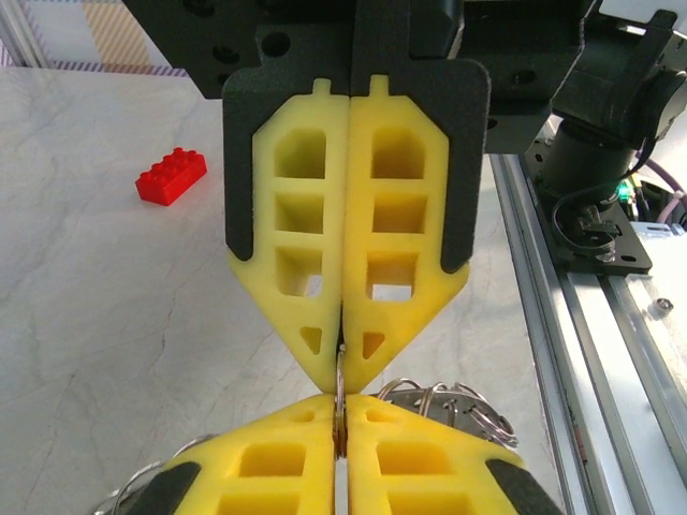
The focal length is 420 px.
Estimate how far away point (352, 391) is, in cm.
9.0
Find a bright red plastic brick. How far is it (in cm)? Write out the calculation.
Location: (161, 185)
Edge pixels: (142, 199), (201, 155)
Span in pixels = sqrt((201 - 142)**2 + (199 - 155)**2) = 74 px
Physical span ~ 6.9 cm
Distance = focal length * physical span / span in pixels = 420 * 6.9 / 74 = 39.2 cm
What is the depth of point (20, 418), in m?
0.23
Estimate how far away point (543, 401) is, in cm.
24.3
